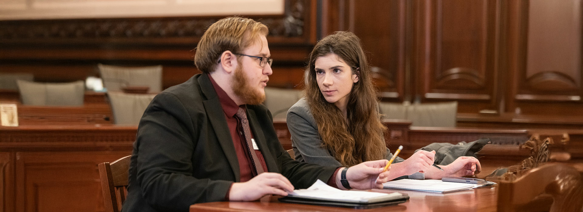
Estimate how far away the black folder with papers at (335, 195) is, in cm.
440.4
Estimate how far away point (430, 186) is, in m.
4.785
